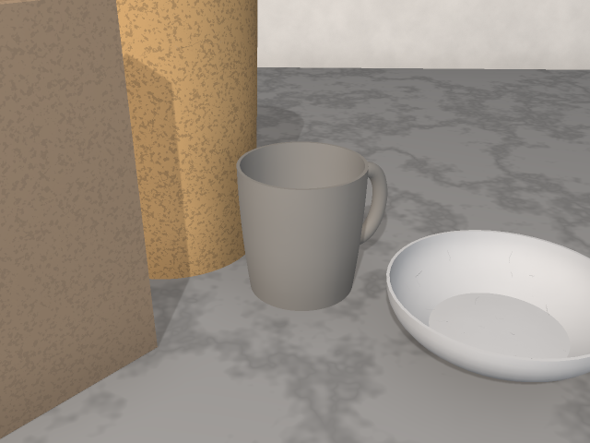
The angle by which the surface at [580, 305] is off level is 39°.
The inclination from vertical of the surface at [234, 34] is 2°.
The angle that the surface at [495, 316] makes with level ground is 0°.
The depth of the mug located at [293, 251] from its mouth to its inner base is 3.1 inches.
